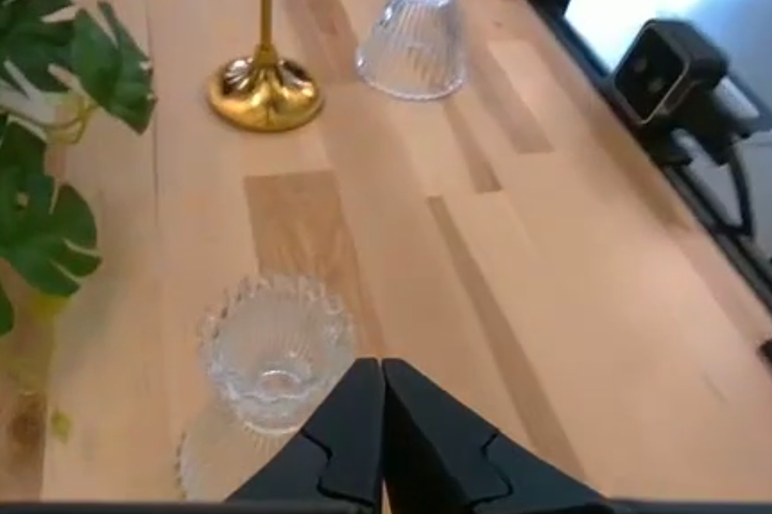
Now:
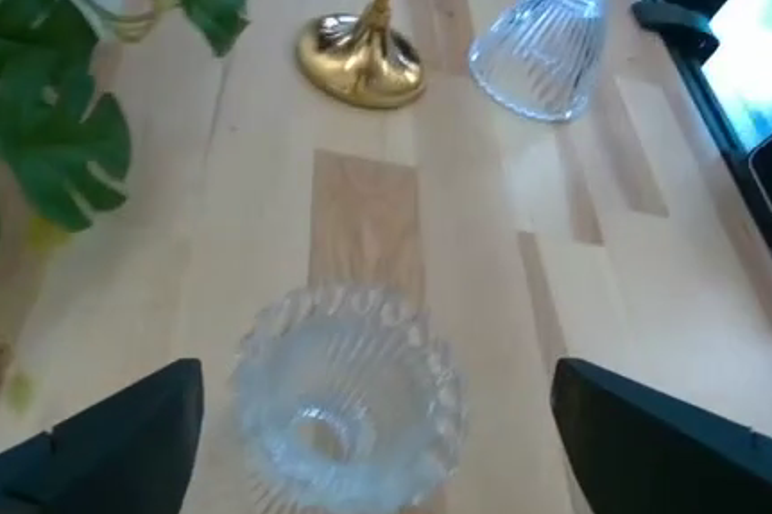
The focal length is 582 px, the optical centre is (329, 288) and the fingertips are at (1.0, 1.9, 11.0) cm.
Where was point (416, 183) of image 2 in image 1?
[334, 182]
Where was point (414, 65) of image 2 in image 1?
[309, 83]
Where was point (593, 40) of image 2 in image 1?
[450, 21]
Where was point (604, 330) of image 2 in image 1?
[518, 261]
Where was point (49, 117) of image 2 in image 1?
[25, 216]
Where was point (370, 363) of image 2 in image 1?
[291, 321]
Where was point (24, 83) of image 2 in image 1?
[0, 196]
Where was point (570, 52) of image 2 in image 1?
[435, 36]
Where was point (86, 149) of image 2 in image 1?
[60, 231]
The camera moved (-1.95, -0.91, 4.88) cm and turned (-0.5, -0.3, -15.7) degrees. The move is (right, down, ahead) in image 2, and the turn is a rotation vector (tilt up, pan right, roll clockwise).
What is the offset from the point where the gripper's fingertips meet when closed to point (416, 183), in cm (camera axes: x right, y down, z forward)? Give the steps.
Same point in image 1: (334, 182)
Lens distortion: small
Without the rotation = (334, 182) rotated by (0.5, 0.3, 15.7) degrees = (366, 183)
Shift in x = 366 − 416 = -50 px
Pixels from centre = 366 − 329 = 37 px
Depth = (focal length × move right − pixels from centre × move ahead) ÷ shift = (582 × (-1.95) − 37 × 4.88) ÷ (-50) = (-1134.9 − 180.56) ÷ (-50) = -1315.46 ÷ (-50) = 26.3 cm
Right of the camera = (x − centre x) × depth ÷ focal length = (416 − 329) × 26.3 ÷ 582 = 3.9 cm
Down from the camera = (y − centre y) × depth ÷ focal length = (183 − 288) × 26.3 ÷ 582 = -4.7 cm
Offset = (right, down, depth) − fingertips = (3.9, -4.7, 26.3) − (1.0, 1.9, 11.0) = (2.9, -6.6, 15.3) cm
Would the fingertips close on that exact spot? no
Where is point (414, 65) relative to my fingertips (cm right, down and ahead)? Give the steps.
Same point in image 1: (309, 83)
Lens distortion: small
Without the rotation = (309, 83) rotated by (0.5, 0.3, 15.7) degrees = (369, 80)
Shift in x = 369 − 414 = -45 px
Pixels from centre = 369 − 329 = 40 px
Depth = (focal length × move right − pixels from centre × move ahead) ÷ shift = (582 × (-1.95) − 40 × 4.88) ÷ (-45) = (-1134.9 − 195.2) ÷ (-45) = -1330.1 ÷ (-45) = 29.6 cm
Right of the camera = (x − centre x) × depth ÷ focal length = (414 − 329) × 29.6 ÷ 582 = 4.3 cm
Down from the camera = (y − centre y) × depth ÷ focal length = (65 − 288) × 29.6 ÷ 582 = -11.3 cm
Offset = (right, down, depth) − fingertips = (4.3, -11.3, 29.6) − (1.0, 1.9, 11.0) = (3.3, -13.2, 18.6) cm
Would the fingertips close on that exact spot? no
